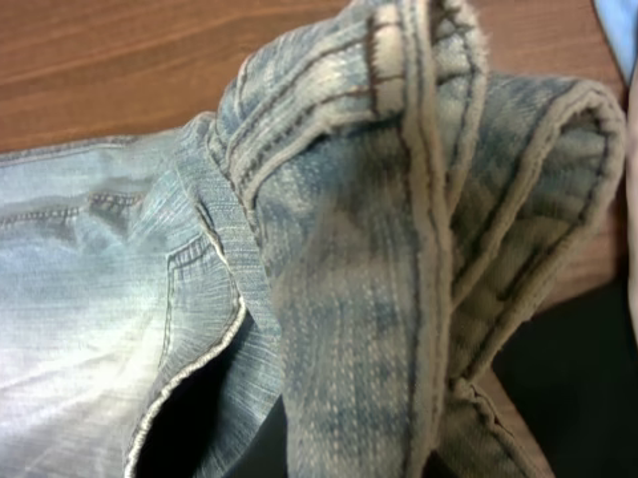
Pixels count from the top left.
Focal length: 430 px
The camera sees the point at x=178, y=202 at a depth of 0.249 m.
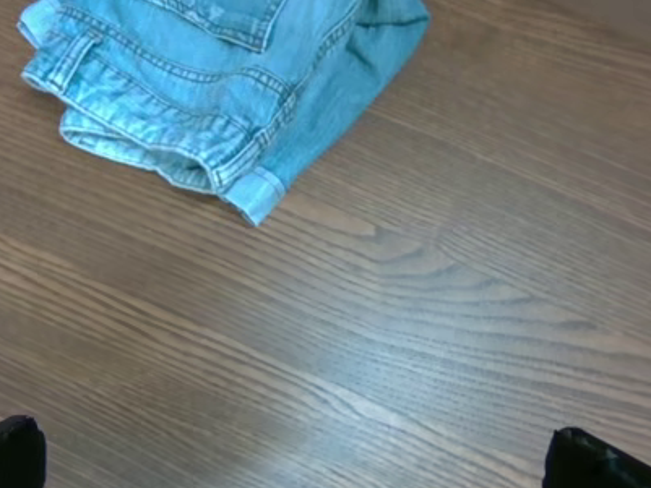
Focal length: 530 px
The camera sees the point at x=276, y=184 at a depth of 0.378 m.
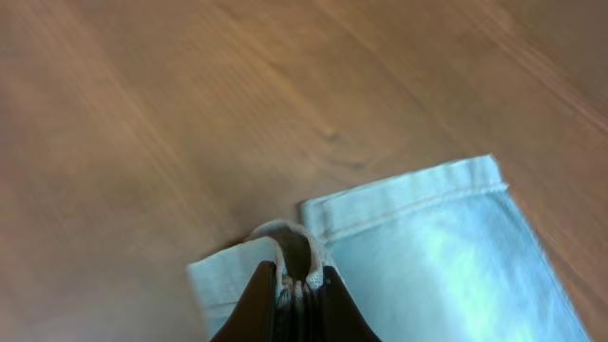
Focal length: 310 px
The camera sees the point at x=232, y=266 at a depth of 0.248 m.
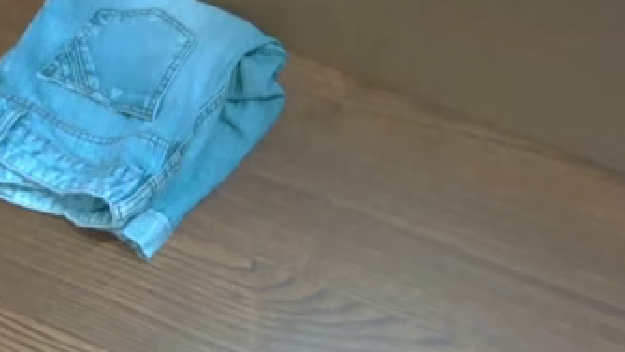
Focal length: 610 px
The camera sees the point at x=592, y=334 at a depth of 0.598 m.
